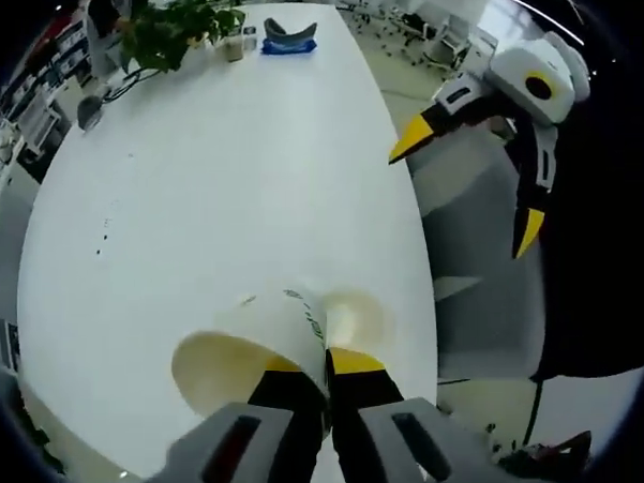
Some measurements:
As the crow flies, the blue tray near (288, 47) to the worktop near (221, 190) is 0.54 m.
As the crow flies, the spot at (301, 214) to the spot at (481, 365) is 0.37 m.
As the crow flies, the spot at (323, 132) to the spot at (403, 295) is 0.33 m.
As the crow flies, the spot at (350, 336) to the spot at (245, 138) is 0.39 m.
